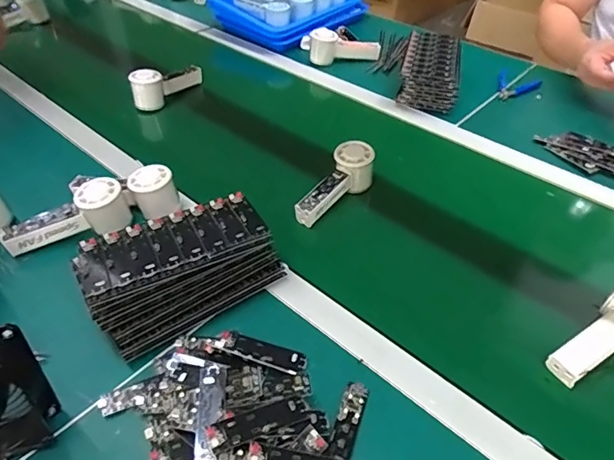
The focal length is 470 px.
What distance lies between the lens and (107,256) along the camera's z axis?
1.714 feet

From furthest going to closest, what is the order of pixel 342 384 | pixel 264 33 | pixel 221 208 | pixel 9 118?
pixel 264 33 → pixel 9 118 → pixel 221 208 → pixel 342 384

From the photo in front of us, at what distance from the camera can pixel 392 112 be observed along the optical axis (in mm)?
952

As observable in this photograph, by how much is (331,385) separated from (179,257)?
205mm

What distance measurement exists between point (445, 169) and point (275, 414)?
98.0 cm

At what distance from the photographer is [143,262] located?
0.508 m

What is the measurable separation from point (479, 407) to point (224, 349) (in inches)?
10.41

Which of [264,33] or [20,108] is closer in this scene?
[20,108]

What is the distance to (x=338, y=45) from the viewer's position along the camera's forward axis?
3.398ft

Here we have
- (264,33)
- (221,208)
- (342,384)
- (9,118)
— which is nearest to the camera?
(342,384)

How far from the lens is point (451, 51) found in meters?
0.920

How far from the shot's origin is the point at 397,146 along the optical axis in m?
1.221

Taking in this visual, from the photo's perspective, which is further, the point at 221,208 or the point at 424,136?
the point at 424,136

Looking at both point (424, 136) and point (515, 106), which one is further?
point (424, 136)

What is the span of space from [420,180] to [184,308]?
35.74 inches

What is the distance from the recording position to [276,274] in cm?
56.4

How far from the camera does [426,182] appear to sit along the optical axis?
50.27 inches

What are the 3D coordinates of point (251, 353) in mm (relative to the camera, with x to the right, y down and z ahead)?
(-57, 127, 484)

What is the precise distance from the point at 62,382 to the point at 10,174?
610mm

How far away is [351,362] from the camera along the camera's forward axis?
490 millimetres

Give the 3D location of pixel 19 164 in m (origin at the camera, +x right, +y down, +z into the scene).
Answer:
(-0.568, -0.129, 0.939)

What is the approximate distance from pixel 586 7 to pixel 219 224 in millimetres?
1039

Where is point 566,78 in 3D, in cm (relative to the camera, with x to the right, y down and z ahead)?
(54.0, -31.5, 97.3)
